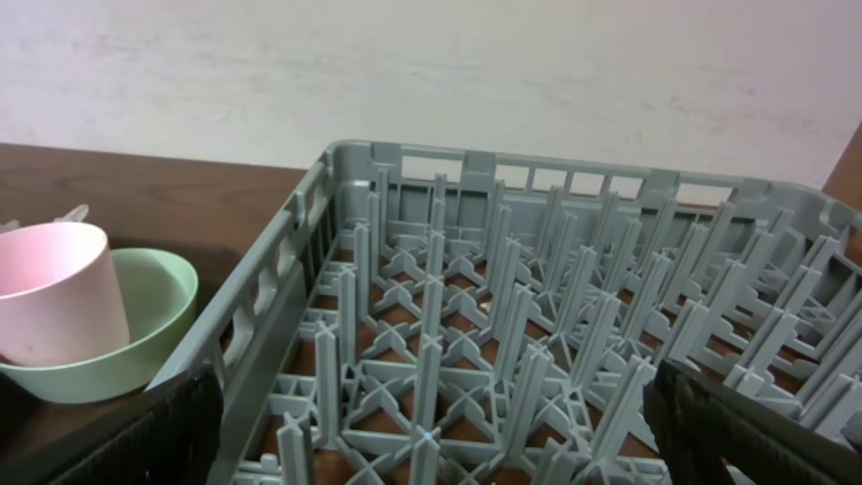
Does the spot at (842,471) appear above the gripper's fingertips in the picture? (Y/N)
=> N.
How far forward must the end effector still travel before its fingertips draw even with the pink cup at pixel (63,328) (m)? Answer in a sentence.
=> For the fingertips to be even with the pink cup at pixel (63,328), the arm must advance 0.127 meters.
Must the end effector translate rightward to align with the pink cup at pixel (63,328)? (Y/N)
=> N
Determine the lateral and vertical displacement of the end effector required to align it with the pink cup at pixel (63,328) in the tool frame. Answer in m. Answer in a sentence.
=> The sideways and vertical offset from the gripper's axis to the pink cup at pixel (63,328) is 0.204 meters to the left and 0.074 meters down.
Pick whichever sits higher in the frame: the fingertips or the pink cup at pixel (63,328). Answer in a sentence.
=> In the frame, the pink cup at pixel (63,328) appears higher than the fingertips.
